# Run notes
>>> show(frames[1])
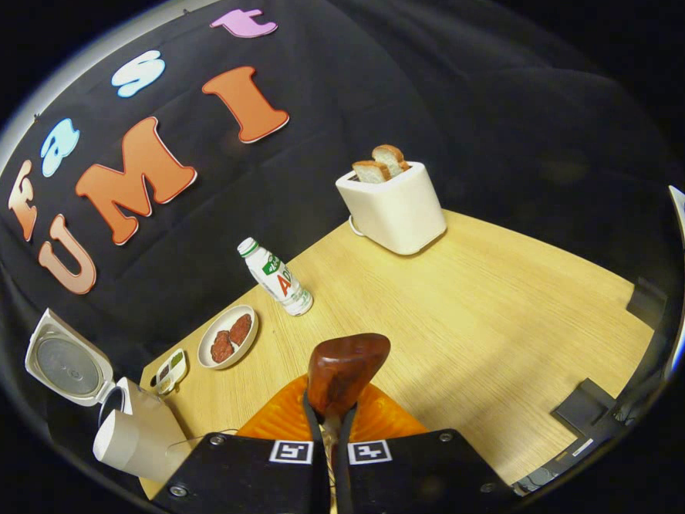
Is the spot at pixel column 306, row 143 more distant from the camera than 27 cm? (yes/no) yes
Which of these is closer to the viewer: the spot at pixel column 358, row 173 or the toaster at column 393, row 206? toaster at column 393, row 206
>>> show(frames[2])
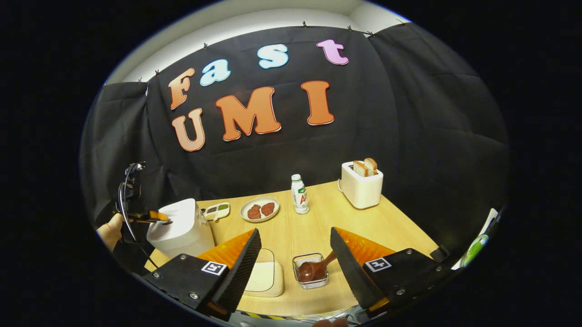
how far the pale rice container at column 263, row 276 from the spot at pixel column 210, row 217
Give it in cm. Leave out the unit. 52.3
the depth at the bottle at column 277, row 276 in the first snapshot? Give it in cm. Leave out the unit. 44.4
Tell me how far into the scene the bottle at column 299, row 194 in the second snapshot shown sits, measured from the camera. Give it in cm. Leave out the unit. 59.0
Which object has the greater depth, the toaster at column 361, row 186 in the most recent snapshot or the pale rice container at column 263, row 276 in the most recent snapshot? toaster
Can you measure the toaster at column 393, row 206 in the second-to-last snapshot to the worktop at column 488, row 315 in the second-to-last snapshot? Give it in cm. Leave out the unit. 23.9
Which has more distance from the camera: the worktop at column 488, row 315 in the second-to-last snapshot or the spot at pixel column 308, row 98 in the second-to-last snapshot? spot at pixel column 308, row 98 in the second-to-last snapshot
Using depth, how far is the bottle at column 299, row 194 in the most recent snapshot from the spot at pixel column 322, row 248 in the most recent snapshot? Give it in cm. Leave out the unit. 26.4
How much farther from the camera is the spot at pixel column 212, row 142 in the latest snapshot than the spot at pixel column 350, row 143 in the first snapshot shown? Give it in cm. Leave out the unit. 14.4
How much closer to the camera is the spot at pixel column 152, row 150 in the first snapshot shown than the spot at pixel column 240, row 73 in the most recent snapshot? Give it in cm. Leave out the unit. 18.8
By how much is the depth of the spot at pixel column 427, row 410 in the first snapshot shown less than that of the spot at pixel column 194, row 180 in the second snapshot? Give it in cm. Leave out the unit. 72.4
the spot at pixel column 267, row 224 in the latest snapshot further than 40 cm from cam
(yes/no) yes
